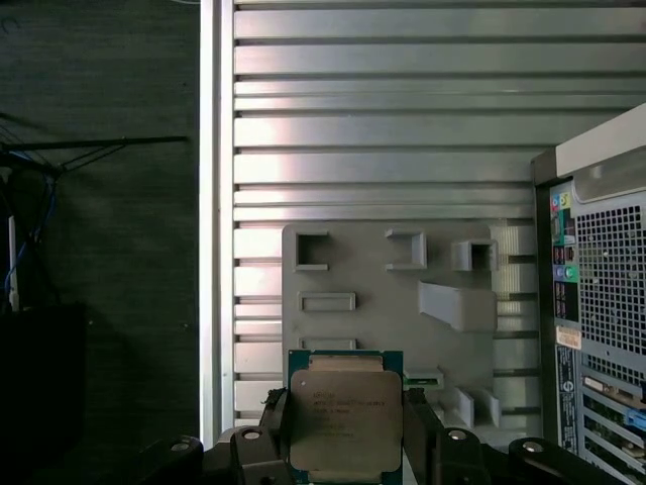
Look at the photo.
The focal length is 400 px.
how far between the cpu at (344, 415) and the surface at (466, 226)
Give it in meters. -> 0.314 m
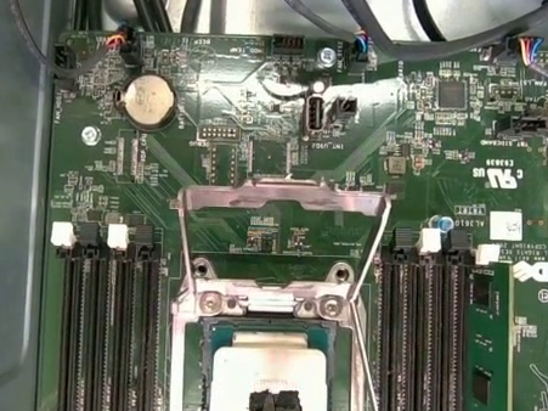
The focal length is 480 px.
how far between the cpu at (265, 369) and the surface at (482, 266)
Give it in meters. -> 0.089 m
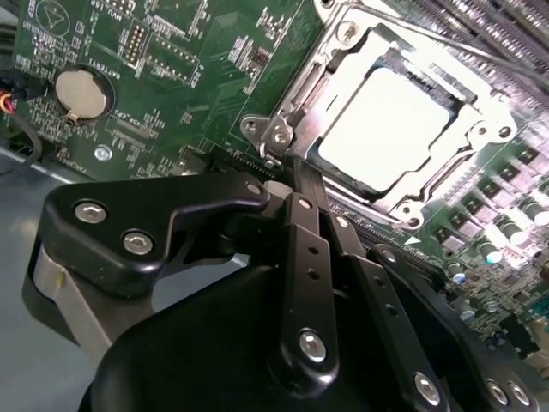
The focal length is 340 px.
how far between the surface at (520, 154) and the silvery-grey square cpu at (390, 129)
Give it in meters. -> 0.065 m
